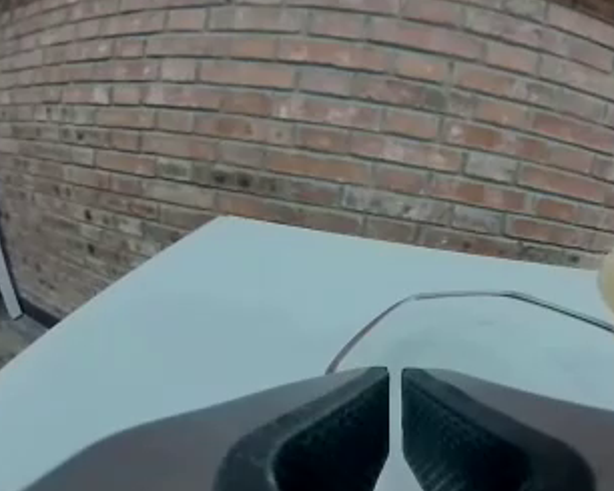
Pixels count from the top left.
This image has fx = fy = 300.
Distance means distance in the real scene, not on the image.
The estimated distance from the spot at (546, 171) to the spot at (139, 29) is 101.3 centimeters.
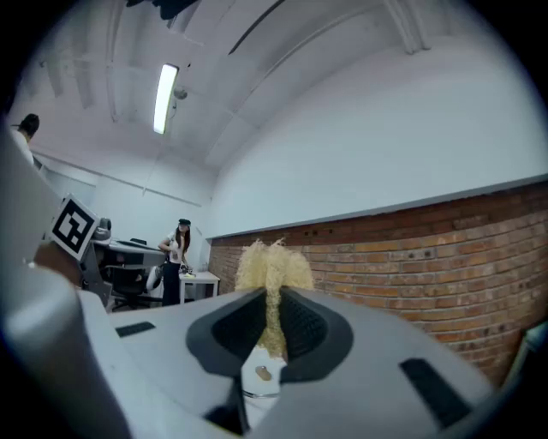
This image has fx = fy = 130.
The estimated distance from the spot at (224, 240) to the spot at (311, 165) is 171.5 centimeters.
